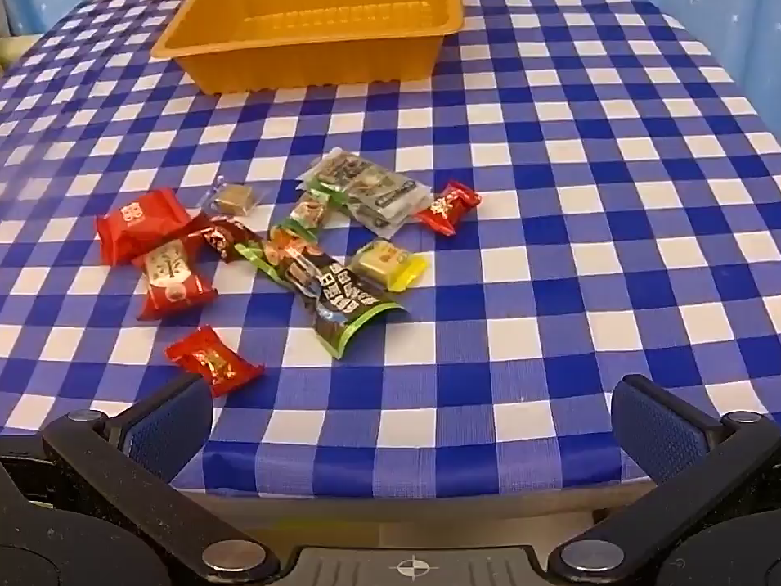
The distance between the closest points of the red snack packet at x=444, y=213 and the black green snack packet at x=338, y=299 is 6 centimetres.
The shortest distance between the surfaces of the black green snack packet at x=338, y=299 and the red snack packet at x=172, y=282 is 4 centimetres.
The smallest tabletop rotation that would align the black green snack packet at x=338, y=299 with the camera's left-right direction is 47°.
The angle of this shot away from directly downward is 41°.
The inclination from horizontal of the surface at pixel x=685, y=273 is 0°.
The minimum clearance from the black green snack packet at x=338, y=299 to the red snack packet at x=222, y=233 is 2 centimetres.
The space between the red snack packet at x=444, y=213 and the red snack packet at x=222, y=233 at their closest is 11 centimetres.
